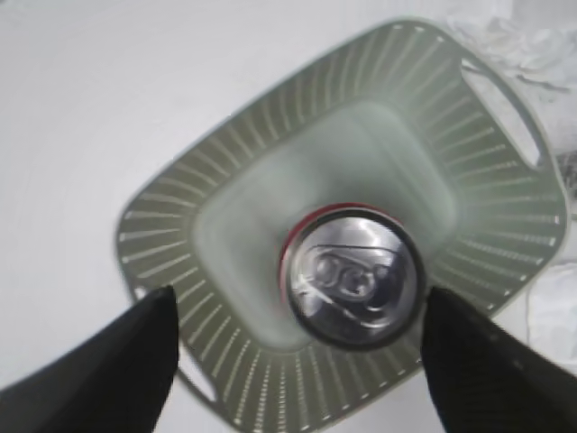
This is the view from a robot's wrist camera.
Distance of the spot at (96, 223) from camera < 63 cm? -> yes
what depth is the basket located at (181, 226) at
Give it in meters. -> About 0.291 m.
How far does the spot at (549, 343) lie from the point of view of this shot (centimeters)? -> It's 30.4 cm away.
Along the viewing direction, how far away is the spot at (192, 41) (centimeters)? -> Roughly 30.3 cm.
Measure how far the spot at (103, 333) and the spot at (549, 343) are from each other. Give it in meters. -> My estimate is 0.309 m.
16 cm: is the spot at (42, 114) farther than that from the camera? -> yes
